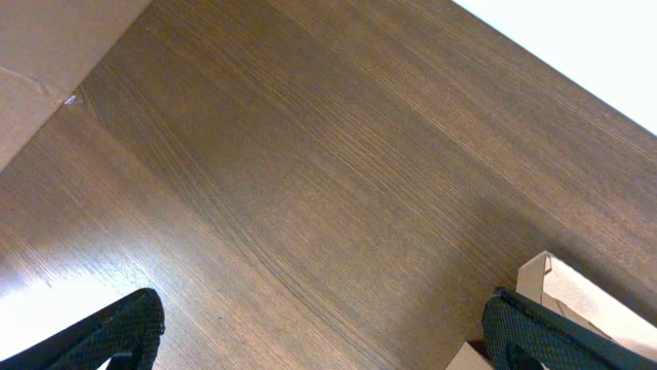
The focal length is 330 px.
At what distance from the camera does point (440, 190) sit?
0.40 m

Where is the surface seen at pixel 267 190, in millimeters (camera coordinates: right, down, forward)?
(-79, 6, 423)

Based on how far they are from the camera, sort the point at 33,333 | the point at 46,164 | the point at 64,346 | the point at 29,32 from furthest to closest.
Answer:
1. the point at 46,164
2. the point at 33,333
3. the point at 29,32
4. the point at 64,346

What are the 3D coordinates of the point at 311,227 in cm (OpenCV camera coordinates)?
(-2.3, 5.1, 41.1)

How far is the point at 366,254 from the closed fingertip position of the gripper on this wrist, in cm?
31.2

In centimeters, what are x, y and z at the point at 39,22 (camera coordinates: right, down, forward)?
(-33.8, -19.0, 38.5)

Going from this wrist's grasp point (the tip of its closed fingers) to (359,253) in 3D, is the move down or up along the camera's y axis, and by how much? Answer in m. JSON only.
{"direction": "down", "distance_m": 0.047}

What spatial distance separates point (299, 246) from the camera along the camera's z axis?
40.9cm

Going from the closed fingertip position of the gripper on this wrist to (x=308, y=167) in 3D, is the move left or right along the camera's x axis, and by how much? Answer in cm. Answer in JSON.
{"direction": "left", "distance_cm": 2.6}

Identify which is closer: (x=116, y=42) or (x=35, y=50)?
(x=35, y=50)

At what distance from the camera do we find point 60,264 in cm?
43.5

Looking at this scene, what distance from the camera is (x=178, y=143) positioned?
443 millimetres

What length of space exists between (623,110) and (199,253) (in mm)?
544

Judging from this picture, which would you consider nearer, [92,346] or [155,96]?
[92,346]

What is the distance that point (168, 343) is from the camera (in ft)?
1.34

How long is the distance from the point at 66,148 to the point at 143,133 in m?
0.12

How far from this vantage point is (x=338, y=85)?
0.43 meters

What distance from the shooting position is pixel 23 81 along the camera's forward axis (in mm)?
411

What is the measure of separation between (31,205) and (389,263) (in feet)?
1.60

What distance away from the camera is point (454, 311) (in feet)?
1.25

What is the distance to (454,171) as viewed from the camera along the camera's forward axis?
40.5 centimetres

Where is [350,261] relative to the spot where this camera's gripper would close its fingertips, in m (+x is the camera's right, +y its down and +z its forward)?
(0.026, 0.057, 0.306)

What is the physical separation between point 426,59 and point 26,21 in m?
0.47

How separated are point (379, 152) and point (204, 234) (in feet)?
0.80

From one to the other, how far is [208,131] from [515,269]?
41.6cm

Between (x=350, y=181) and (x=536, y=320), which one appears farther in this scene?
(x=350, y=181)

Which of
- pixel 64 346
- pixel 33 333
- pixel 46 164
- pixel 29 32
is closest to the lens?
pixel 64 346
